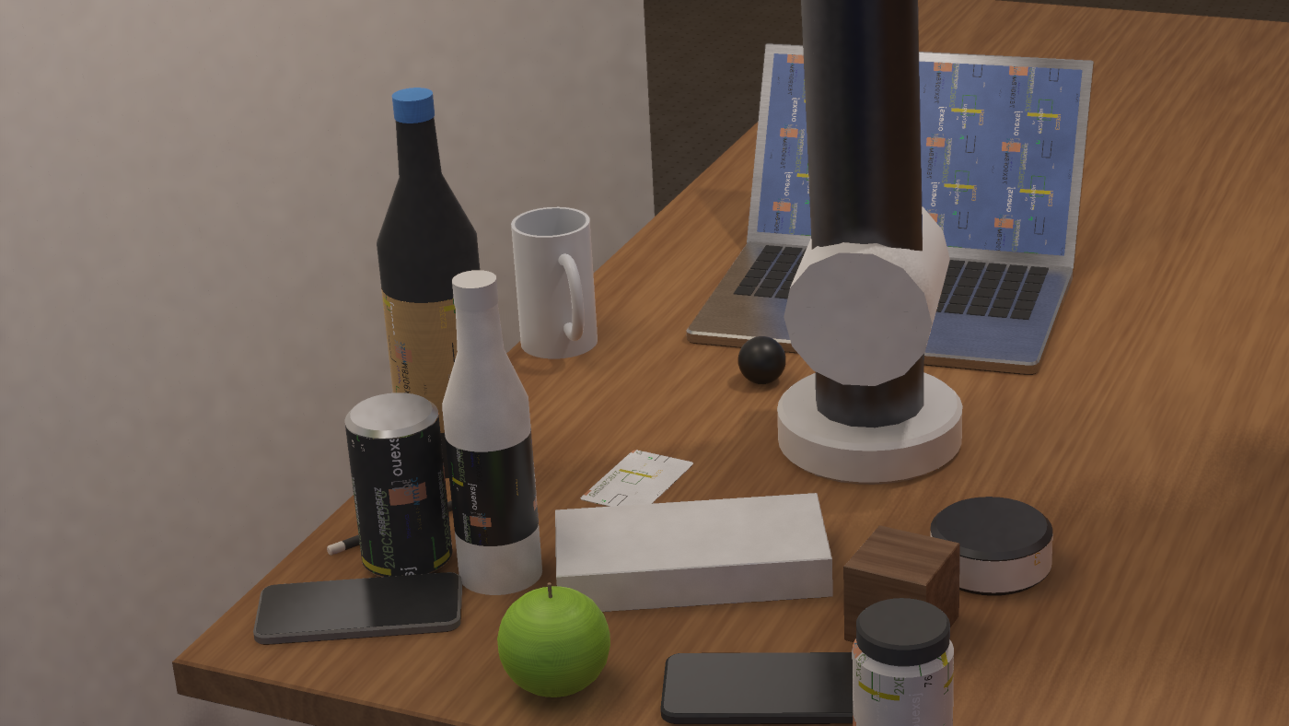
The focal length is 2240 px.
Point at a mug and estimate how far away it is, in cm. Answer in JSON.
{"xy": [554, 282], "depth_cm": 189.4}
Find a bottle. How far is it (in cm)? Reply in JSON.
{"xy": [489, 450], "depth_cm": 153.5}
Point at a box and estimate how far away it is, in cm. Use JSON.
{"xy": [695, 552], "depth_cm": 156.3}
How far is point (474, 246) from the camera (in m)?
1.688
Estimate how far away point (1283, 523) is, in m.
1.620
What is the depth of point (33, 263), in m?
1.899
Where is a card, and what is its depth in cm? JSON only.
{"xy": [637, 480], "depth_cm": 172.4}
